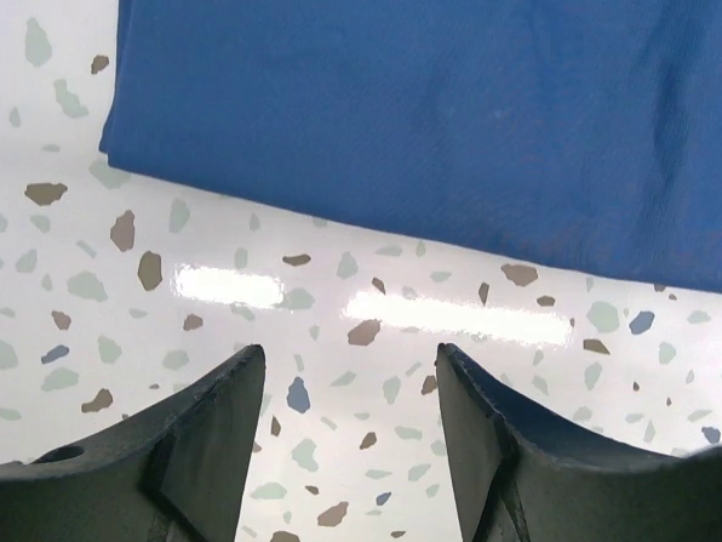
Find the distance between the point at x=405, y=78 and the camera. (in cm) 22.3 cm or so.
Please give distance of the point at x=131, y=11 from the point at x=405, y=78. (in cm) They're about 12.7 cm apart.
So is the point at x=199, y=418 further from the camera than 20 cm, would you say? no
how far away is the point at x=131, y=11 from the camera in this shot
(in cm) I'd say 21.4 cm.
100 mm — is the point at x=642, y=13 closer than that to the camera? no
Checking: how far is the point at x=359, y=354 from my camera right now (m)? 0.260 m or so.
